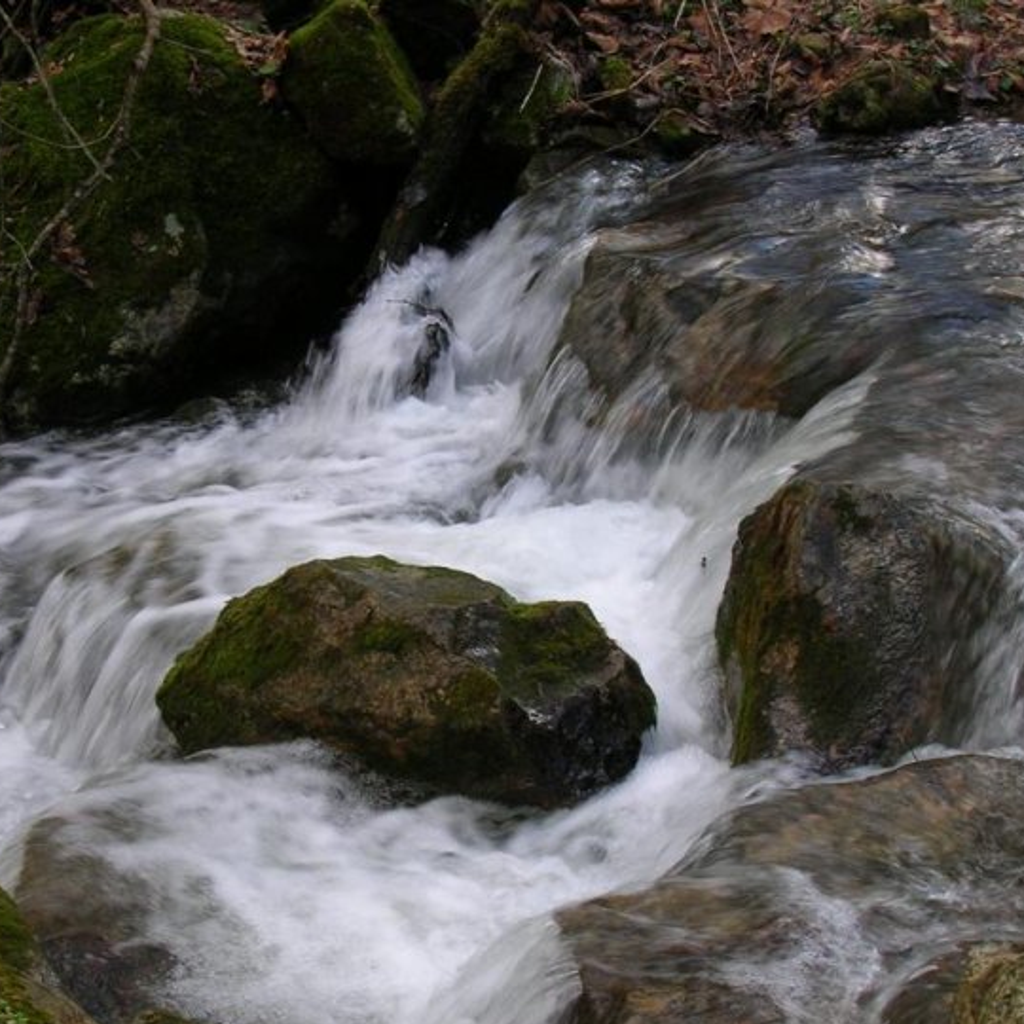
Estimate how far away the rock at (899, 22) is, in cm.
985.9
